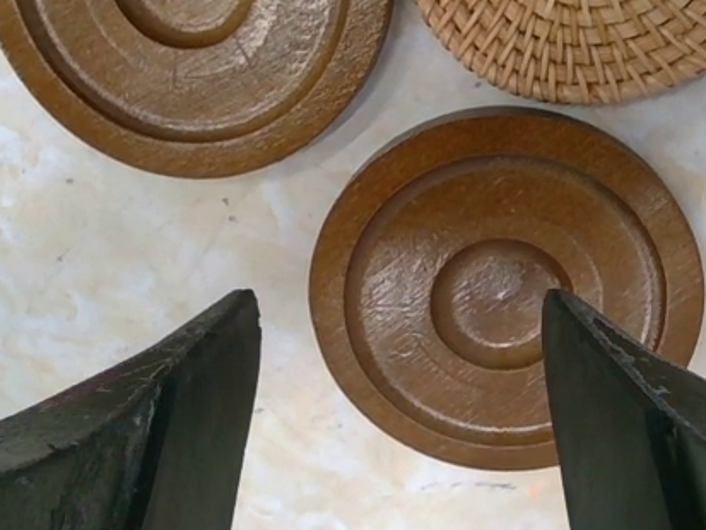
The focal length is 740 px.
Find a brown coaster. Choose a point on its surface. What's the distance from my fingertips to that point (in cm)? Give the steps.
Where the fingertips would meet: at (399, 308), depth ≈ 14.9 cm
Brown coaster: at (506, 206), depth ≈ 20.0 cm
Ahead = object depth − fingertip depth = 20.0 − 14.9 = 5.1 cm
Right of the fingertips ≈ 2.8 cm
Down from the fingertips ≈ -2.1 cm
Total distance = √(ahead² + right² + down²) = √(5.1² + 2.8² + (-2.1)²) = 6.2 cm
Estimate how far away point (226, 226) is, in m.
0.220
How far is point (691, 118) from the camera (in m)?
0.196
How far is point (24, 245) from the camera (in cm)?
22.8
